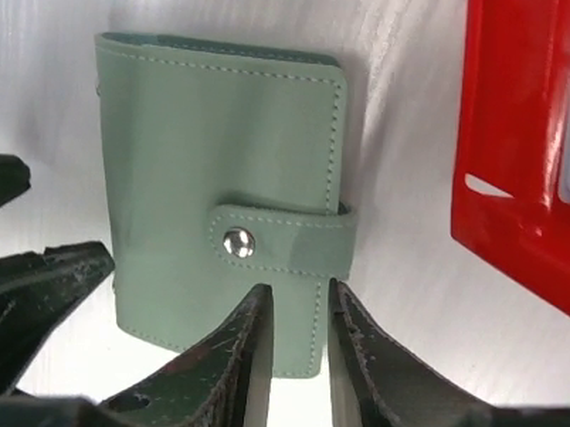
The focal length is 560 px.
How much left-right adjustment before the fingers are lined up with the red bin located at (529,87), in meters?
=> 0.044 m to the right.
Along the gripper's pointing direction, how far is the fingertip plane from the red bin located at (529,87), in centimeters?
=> About 0.6 cm.
